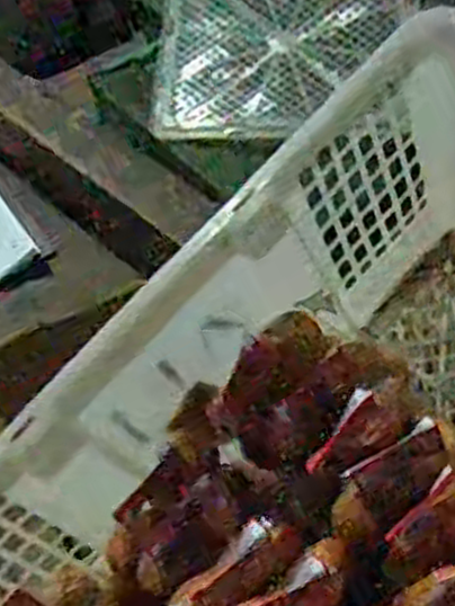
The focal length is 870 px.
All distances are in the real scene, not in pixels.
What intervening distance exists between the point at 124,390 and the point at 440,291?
0.766ft

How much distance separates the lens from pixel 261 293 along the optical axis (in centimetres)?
49.1

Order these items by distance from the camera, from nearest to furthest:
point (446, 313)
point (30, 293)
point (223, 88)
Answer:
point (446, 313) < point (30, 293) < point (223, 88)

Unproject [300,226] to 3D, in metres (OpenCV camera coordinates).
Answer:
(0.041, -0.041, 0.495)

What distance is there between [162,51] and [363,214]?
125.8 cm

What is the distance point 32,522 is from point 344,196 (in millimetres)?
249

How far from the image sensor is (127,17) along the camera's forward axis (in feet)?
6.230

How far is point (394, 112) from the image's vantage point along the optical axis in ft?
1.650

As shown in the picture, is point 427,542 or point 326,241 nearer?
point 427,542

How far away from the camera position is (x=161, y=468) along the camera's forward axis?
482 millimetres

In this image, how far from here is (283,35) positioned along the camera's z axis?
5.474 ft

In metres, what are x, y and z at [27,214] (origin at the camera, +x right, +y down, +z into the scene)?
(-0.226, -0.097, 1.055)

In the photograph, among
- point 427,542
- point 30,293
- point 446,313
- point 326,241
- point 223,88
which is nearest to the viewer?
point 427,542

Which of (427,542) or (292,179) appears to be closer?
(427,542)

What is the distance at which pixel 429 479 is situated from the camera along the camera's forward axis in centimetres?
42.7

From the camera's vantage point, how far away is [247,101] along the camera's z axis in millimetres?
1648

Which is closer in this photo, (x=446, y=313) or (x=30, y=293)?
(x=446, y=313)

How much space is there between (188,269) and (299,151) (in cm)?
8.5

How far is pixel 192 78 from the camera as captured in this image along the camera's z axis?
1.679m

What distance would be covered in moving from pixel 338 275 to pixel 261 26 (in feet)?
4.070

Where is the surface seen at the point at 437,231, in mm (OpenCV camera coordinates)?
(141, -48, 591)

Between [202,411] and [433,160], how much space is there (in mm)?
230

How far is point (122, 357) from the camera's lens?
467 mm
